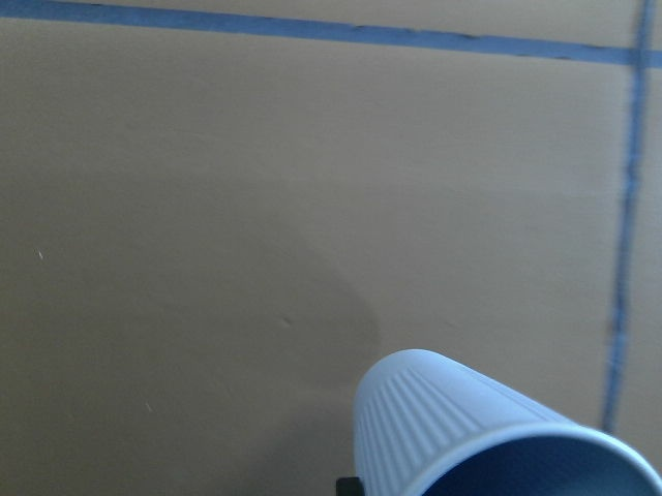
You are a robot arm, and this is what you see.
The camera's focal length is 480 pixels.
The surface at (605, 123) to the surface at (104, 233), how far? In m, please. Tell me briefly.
Roughly 0.287 m in a straight line.
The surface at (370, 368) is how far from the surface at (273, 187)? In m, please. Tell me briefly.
~0.114 m
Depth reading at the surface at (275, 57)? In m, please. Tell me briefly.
0.258 m from the camera.
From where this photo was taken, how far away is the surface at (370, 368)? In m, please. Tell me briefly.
It's roughly 0.270 m from the lens.
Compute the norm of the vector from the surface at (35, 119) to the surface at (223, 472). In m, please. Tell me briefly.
The distance is about 0.214 m.
